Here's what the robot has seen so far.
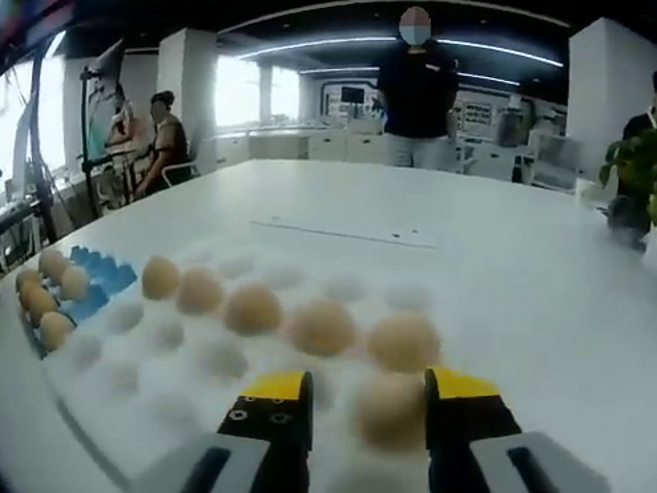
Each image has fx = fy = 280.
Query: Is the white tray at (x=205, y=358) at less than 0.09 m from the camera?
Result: No.
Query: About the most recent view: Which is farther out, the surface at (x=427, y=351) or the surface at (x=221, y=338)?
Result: Probably the surface at (x=221, y=338).
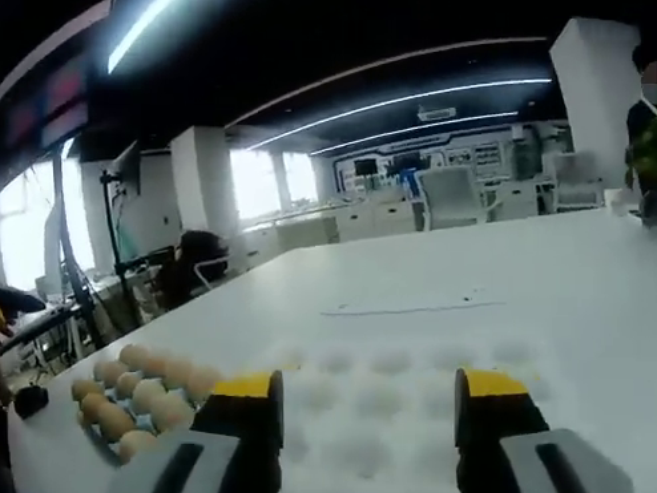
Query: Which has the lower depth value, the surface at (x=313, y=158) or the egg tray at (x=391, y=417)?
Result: The egg tray at (x=391, y=417).
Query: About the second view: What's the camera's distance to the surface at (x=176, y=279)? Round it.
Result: Maybe 1.92 m.
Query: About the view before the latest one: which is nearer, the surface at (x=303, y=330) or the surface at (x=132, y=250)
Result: The surface at (x=303, y=330) is nearer.
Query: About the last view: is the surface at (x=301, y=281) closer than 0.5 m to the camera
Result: No.
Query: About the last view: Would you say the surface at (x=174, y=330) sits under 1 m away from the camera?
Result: Yes.
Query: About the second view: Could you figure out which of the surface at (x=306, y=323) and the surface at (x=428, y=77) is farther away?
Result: Probably the surface at (x=428, y=77).
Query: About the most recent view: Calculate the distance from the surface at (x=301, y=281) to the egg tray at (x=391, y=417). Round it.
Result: Roughly 0.53 m in a straight line.
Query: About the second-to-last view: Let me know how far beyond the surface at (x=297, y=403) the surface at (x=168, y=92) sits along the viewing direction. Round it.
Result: The surface at (x=168, y=92) is farther by 1.64 m.
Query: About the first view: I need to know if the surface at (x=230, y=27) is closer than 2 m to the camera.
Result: No.
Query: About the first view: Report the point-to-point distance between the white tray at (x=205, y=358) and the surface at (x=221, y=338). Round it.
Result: I'd say 0.02 m.
